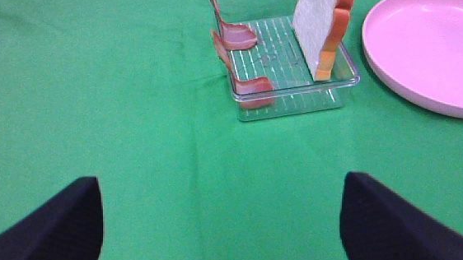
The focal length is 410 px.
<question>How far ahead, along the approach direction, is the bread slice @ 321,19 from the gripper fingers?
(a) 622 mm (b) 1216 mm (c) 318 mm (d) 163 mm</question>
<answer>c</answer>
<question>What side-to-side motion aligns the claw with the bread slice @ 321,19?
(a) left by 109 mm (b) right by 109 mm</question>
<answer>b</answer>
